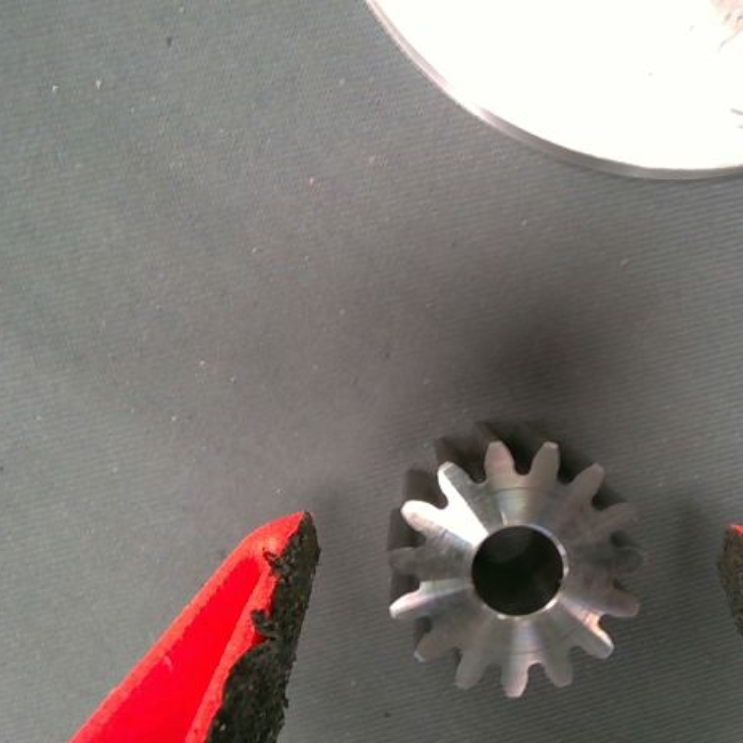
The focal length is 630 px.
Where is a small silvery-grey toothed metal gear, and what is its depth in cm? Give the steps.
Location: (495, 583)
Edges: (391, 564), (624, 572)
Span in pixels = sqrt((624 - 391)^2 + (572 - 564)^2) = 233 px
Actual span: about 3.7 cm
Depth = focal length * actual span / span in pixels = 630 * 3.7 / 233 = 10.0 cm
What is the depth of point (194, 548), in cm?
11.8
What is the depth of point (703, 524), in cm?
12.6
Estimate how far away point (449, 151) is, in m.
0.116
